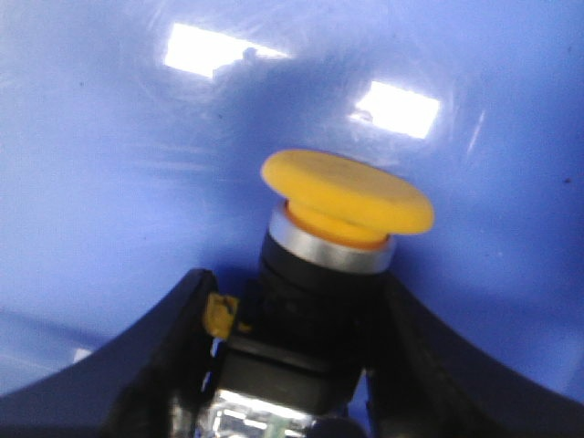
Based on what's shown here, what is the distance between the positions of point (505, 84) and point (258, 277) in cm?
7.7

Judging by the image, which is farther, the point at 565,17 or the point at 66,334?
the point at 66,334

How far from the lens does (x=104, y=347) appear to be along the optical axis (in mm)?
81

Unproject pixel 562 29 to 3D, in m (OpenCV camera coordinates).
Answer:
(0.064, -0.040, 0.107)

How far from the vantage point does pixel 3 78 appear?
0.378ft

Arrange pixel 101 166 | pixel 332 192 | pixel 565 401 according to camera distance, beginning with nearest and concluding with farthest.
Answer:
pixel 565 401, pixel 332 192, pixel 101 166

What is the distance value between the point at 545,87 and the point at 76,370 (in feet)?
0.385

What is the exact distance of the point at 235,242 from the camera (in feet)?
0.401

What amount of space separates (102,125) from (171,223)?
0.031m

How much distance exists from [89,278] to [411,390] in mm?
90

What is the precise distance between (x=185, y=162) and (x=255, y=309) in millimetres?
42

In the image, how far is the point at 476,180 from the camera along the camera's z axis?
11.6cm

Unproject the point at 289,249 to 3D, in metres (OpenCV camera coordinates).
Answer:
(-0.001, 0.012, 0.101)

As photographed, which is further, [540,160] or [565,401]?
[540,160]

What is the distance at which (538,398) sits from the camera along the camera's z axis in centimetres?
6.9

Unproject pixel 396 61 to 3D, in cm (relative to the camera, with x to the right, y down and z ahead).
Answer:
(2.6, -3.4, 11.1)

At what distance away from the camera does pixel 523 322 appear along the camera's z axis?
0.407 ft

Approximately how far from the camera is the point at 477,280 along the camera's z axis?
0.122 m

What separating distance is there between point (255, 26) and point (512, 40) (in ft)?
0.203

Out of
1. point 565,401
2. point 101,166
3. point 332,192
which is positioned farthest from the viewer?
point 101,166

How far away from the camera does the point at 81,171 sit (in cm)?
12.0

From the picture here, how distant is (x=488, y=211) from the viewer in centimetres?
11.8
